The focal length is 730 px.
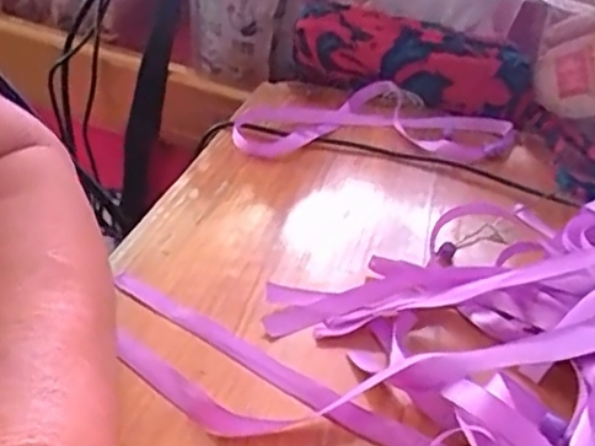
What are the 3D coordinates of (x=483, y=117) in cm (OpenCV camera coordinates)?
(13.7, -7.8, 53.2)

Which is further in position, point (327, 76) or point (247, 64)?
point (247, 64)

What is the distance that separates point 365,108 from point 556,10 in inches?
6.95

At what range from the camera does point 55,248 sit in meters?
0.242

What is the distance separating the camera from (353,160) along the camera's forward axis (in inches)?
17.95

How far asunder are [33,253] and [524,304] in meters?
0.203

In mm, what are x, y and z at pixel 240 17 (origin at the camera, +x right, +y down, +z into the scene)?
(-48, -172, 614)

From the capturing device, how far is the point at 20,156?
10.83 inches

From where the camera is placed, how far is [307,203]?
0.417 m

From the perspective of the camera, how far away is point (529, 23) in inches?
23.06

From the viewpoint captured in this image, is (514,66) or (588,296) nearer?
(588,296)

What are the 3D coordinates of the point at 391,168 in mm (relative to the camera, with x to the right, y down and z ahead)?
(59, -34, 454)

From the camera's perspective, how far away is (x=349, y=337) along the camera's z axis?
1.001ft

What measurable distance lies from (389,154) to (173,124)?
23.3 centimetres

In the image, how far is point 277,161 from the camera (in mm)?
442

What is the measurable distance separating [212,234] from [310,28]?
0.800ft

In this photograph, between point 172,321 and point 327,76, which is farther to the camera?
point 327,76

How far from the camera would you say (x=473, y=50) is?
532 millimetres

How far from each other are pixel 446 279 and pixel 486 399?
92 millimetres

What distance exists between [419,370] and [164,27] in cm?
42.9

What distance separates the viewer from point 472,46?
1.761 ft

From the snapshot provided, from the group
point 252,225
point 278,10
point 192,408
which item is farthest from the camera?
point 278,10

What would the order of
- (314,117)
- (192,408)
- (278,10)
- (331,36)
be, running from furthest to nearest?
(278,10) > (331,36) > (314,117) > (192,408)
